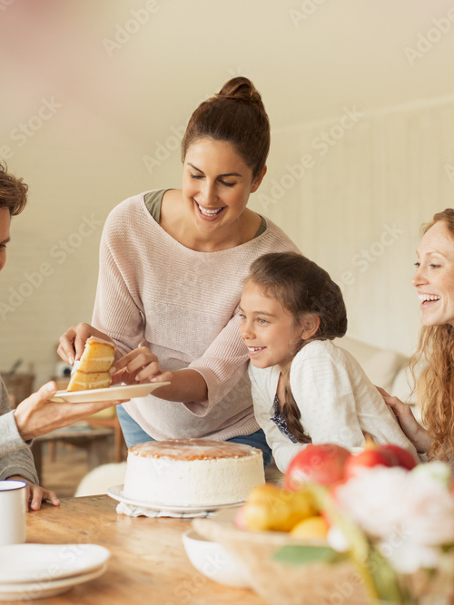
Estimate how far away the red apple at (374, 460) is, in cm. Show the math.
Endpoints: (344, 472), (397, 459)
Physical span: about 6.2 cm
Span in pixels = sqrt((397 - 344)^2 + (472 - 459)^2) = 55 px
Focal length: about 770 px
Depth = focal length * physical span / span in pixels = 770 * 6.2 / 55 = 86.8 cm
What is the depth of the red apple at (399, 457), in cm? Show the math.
Endpoints: (381, 444), (415, 466)
Physical span: about 5.0 cm
Span in pixels = sqrt((415 - 381)^2 + (466 - 444)^2) = 40 px
Depth = focal length * physical span / span in pixels = 770 * 5.0 / 40 = 96.2 cm
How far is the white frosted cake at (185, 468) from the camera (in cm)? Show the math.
Endpoints: (125, 472), (264, 472)
Physical span: about 28.2 cm
Span in pixels = 264 - 125 = 139 px
Depth = focal length * physical span / span in pixels = 770 * 28.2 / 139 = 156.2 cm
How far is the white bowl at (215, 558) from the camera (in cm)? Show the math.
Endpoints: (183, 533), (246, 588)
Physical span: about 12.6 cm
Span in pixels = sqrt((246 - 183)^2 + (588 - 533)^2) = 84 px
Depth = focal length * physical span / span in pixels = 770 * 12.6 / 84 = 115.5 cm
